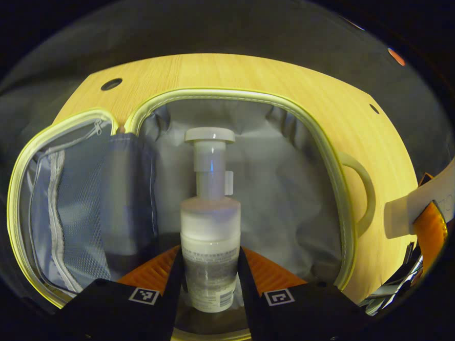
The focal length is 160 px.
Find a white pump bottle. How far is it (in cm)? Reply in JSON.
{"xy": [210, 236], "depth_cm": 10.0}
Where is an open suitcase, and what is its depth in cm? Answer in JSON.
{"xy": [348, 211], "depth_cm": 11.3}
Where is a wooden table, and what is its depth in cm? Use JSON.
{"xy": [243, 72], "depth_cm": 28.5}
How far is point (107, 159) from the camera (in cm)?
12.8
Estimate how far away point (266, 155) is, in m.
0.20
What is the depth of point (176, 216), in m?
0.17
